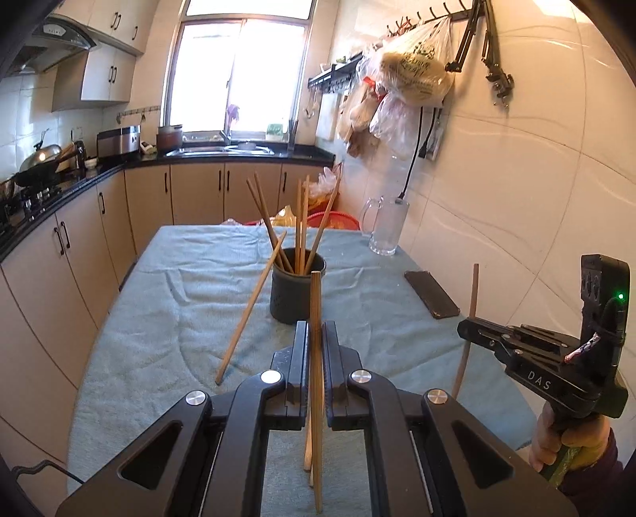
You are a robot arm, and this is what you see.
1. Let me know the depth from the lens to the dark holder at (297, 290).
Around 34.7 centimetres.
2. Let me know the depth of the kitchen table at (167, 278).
Around 41.4 centimetres.
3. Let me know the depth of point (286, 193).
Around 155.9 centimetres.
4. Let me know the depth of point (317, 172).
Around 153.3 centimetres.
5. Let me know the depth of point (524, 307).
Around 40.4 centimetres.
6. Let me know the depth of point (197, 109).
Around 157.7 centimetres.
